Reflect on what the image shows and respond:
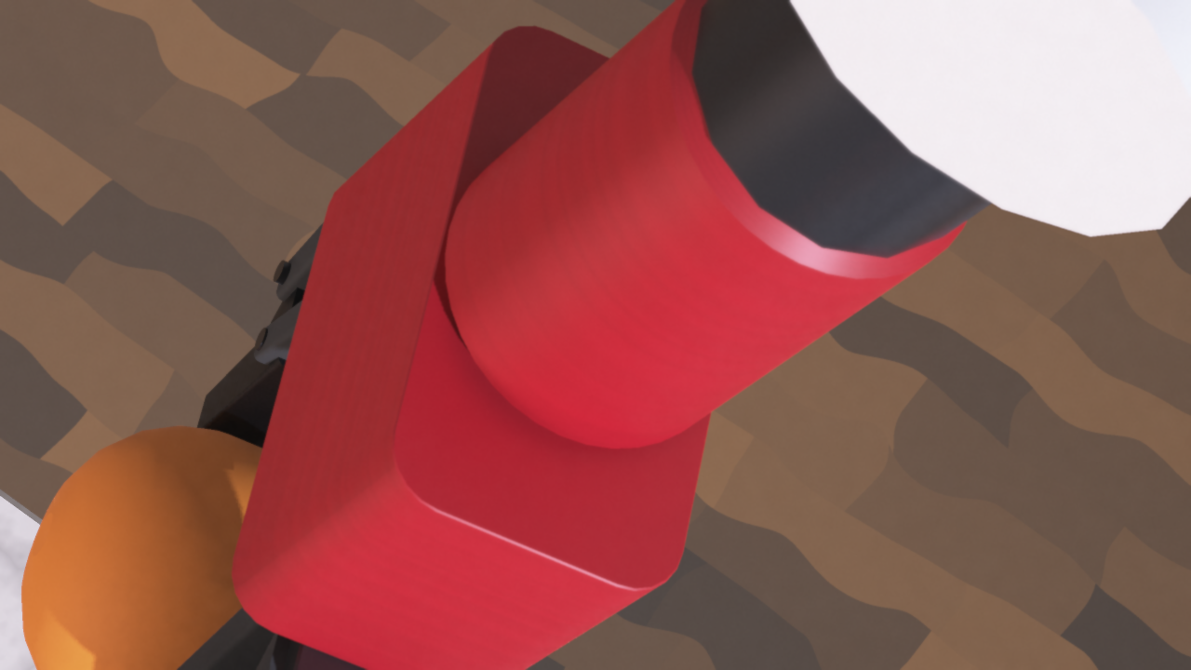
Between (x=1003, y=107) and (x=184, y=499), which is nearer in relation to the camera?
(x=1003, y=107)

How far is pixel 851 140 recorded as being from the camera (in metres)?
0.478

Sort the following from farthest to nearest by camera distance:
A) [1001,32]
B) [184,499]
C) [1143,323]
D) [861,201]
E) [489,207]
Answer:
[1143,323] → [184,499] → [489,207] → [861,201] → [1001,32]

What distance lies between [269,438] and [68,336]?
1387 mm

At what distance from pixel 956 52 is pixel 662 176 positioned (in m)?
0.070

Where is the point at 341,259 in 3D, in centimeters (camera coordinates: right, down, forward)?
(-4.3, -1.3, 61.1)

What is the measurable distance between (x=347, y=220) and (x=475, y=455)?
0.256 feet

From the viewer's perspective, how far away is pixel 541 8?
2.082 m

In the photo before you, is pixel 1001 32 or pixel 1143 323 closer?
pixel 1001 32

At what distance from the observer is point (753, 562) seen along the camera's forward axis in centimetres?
191.2

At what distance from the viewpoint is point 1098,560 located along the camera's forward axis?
75.36 inches

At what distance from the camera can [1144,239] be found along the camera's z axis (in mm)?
2010

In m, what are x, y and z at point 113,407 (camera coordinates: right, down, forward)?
(-0.258, 0.039, 1.954)

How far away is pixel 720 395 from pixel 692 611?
135.7 cm

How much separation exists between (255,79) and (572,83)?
148.5 cm

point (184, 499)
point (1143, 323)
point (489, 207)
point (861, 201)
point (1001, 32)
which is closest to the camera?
point (1001, 32)

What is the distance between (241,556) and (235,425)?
0.112 metres

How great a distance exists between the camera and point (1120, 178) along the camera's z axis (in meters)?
0.442

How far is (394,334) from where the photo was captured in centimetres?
56.7

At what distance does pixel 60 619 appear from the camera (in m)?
0.676

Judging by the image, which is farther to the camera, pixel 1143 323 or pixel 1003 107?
pixel 1143 323

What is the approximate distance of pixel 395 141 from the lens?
60.9 cm

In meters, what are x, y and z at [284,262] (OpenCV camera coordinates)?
(-0.059, -0.014, 0.688)
